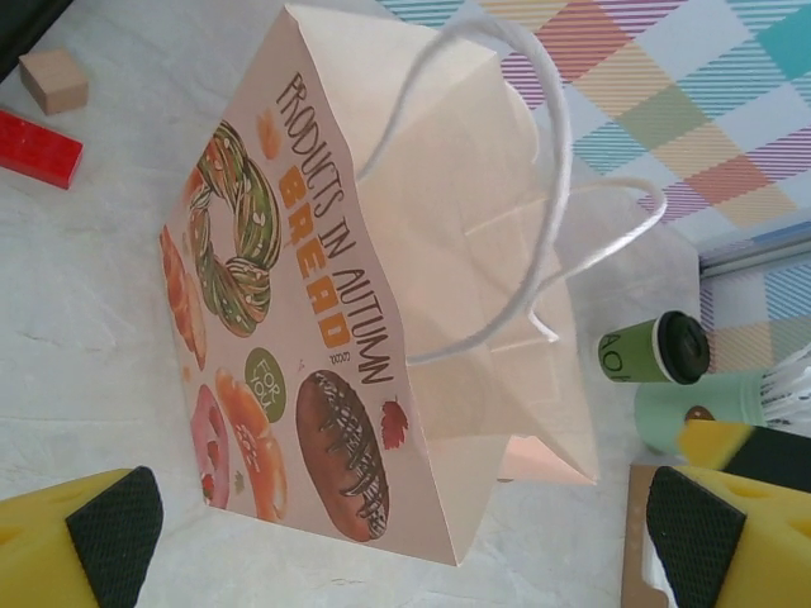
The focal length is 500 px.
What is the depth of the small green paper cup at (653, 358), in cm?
60.5
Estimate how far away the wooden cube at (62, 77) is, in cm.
34.2
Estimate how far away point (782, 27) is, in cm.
53.0
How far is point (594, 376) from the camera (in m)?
0.659
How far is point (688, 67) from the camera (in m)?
0.591
